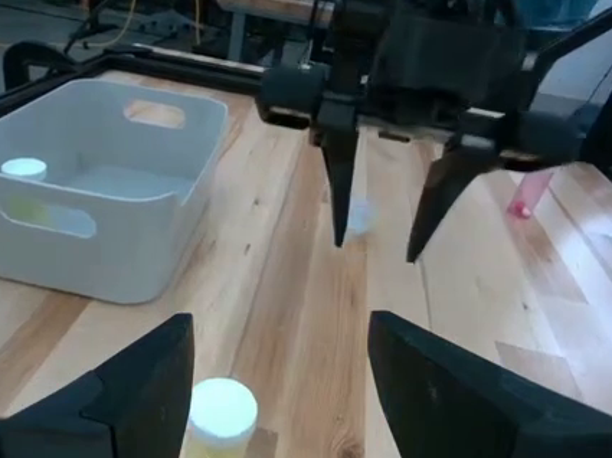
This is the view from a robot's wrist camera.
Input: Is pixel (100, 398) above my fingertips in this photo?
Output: No.
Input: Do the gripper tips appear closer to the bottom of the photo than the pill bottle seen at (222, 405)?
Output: No.
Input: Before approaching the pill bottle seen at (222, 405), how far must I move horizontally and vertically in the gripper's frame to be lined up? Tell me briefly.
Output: Go 1.9 cm to the left and 6.3 cm down.
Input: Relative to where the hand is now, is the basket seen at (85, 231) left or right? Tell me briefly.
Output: Left.
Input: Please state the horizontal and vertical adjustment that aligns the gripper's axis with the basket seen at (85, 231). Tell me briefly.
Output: It's 10.5 cm to the left and 2.7 cm down.
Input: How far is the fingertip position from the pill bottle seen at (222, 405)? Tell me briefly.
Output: 8.6 cm in a straight line.
